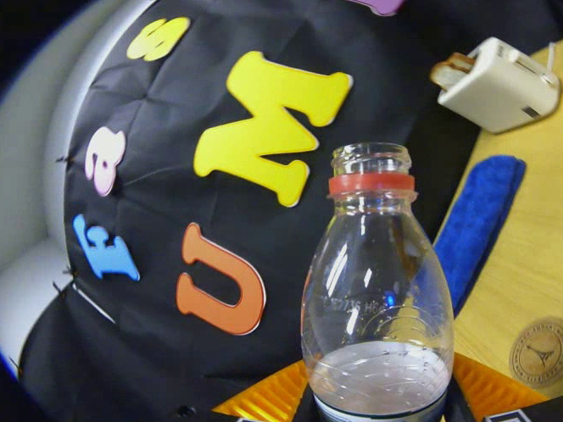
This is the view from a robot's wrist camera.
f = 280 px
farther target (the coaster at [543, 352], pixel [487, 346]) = pixel [487, 346]
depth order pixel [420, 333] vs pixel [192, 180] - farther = pixel [192, 180]
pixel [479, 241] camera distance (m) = 0.315
